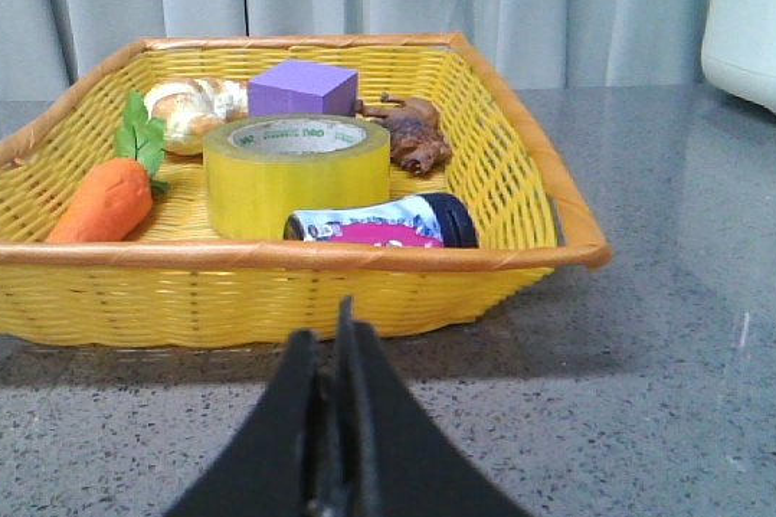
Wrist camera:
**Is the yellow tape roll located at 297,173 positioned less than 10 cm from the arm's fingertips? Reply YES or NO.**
NO.

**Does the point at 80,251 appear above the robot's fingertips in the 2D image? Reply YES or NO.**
YES.

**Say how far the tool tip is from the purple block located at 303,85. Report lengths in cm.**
38.6 cm.

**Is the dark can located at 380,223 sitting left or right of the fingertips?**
Right.

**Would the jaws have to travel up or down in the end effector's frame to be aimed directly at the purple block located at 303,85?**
Down.

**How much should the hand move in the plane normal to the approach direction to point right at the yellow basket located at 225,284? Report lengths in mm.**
Left 39 mm, down 56 mm.

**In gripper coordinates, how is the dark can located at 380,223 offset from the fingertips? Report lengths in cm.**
Right 2.2 cm, down 5.1 cm, forward 18.3 cm.

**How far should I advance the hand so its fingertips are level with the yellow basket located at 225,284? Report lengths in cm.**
13.8 cm.

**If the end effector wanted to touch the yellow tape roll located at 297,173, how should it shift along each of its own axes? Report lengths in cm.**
Left 1.6 cm, down 5.2 cm, forward 25.2 cm.

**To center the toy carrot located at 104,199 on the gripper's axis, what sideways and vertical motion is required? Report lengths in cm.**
Left 12.2 cm, down 7.1 cm.

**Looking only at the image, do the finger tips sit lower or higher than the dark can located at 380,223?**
Lower.

